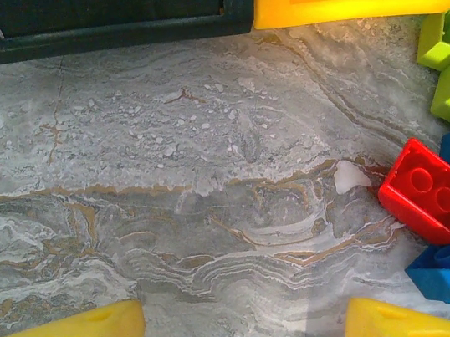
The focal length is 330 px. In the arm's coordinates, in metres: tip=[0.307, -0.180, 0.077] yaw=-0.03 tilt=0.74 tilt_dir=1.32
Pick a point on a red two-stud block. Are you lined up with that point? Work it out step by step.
Red two-stud block: pixel (431, 191)
Where the gripper would land, going straight down: (216, 305)
Error right in the image: about 0.103 m
Error up in the image: about 0.055 m
Image right, in the arm's axes = (cos(yaw), sin(yaw)) = (cos(-0.03), sin(-0.03)) = (1.000, -0.030)
Image up, in the arm's axes = (-sin(yaw), cos(yaw)) = (0.030, 1.000)
Move = error right * image right + error up * image up = 0.103 * (1.000, -0.030) + 0.055 * (0.030, 1.000) = (0.105, 0.052) m
Goal = tip + move = (0.307, -0.180) + (0.105, 0.052) = (0.412, -0.128) m
Length of the move = sqrt(0.105^2 + 0.052^2) = 0.117 m
Lined up (within 0.02 m)? 0.117 >= 0.02, so no
